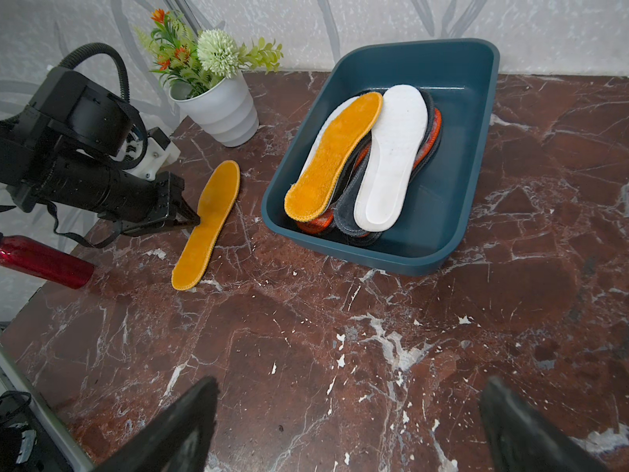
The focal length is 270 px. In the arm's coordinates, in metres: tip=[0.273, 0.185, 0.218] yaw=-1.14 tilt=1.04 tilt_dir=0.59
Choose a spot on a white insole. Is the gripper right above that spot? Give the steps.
White insole: at (399, 128)
Where the gripper would land: (402, 406)
Error right in the image ≈ 0.034 m
Error up in the image ≈ 0.310 m
Image right, in the arm's axes = (cos(yaw), sin(yaw)) = (cos(-1.14), sin(-1.14)) = (0.418, -0.909)
Image up, in the arm's axes = (-sin(yaw), cos(yaw)) = (0.909, 0.418)
Move = error right × image right + error up × image up = 0.034 × (0.418, -0.909) + 0.310 × (0.909, 0.418) = (0.296, 0.099) m
Goal = tip + move = (0.273, 0.185) + (0.296, 0.099) = (0.569, 0.284) m
Distance to move = √(0.296² + 0.099²) = 0.312 m
Lined up (within 0.02 m)? 0.312 ≥ 0.02, so no
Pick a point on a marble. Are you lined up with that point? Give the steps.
Marble: at (577, 299)
Where the gripper would land: (402, 406)
Error right in the image ≈ 0.185 m
Error up in the image ≈ 0.087 m
Image right, in the arm's axes = (cos(yaw), sin(yaw)) = (cos(-1.14), sin(-1.14)) = (0.418, -0.909)
Image up, in the arm's axes = (-sin(yaw), cos(yaw)) = (0.909, 0.418)
Move = error right × image right + error up × image up = 0.185 × (0.418, -0.909) + 0.087 × (0.909, 0.418) = (0.156, -0.132) m
Goal = tip + move = (0.273, 0.185) + (0.156, -0.132) = (0.429, 0.053) m
Distance to move = √(0.156² + (-0.132)²) = 0.204 m
Lined up (within 0.02 m)? 0.204 ≥ 0.02, so no
